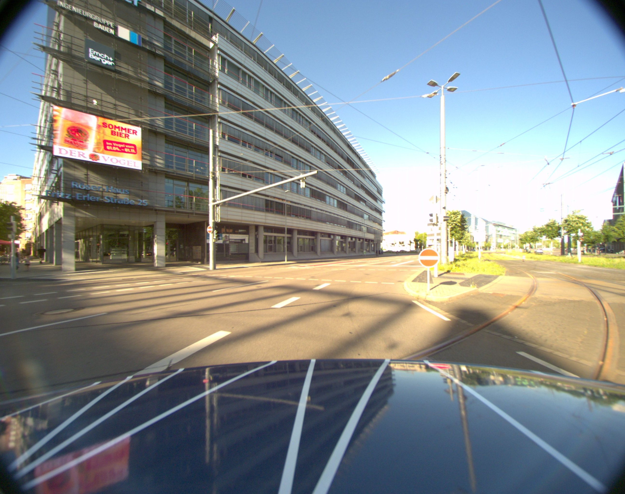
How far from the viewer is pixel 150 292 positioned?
8587 millimetres

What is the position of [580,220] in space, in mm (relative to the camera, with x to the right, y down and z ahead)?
(32765, -3564, 26930)

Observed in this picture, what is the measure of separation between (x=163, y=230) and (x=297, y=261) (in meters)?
15.0

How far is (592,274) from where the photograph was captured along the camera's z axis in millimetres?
11466

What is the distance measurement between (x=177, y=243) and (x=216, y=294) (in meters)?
20.1

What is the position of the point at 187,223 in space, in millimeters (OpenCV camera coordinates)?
(-13399, -2752, 23353)

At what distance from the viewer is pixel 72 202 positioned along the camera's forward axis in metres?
14.9

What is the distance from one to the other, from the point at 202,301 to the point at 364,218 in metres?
52.4

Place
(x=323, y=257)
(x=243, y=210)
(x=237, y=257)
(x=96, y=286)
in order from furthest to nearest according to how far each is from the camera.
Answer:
(x=323, y=257) > (x=237, y=257) > (x=243, y=210) > (x=96, y=286)

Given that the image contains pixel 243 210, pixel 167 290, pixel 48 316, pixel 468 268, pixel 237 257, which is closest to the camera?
pixel 48 316

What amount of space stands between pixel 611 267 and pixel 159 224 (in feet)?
109

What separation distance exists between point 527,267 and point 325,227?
24.0 m

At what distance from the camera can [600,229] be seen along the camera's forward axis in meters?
47.5

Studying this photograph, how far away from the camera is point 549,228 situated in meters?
36.1

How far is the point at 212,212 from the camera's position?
58.9ft

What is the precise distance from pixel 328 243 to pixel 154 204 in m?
25.4

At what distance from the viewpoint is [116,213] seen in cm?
1692

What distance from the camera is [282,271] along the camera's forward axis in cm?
1645

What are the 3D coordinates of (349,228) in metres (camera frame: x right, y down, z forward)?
(7.27, -4.35, 45.20)

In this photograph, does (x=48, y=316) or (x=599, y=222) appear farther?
(x=599, y=222)

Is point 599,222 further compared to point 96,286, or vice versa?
point 599,222

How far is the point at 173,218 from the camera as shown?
19.9m
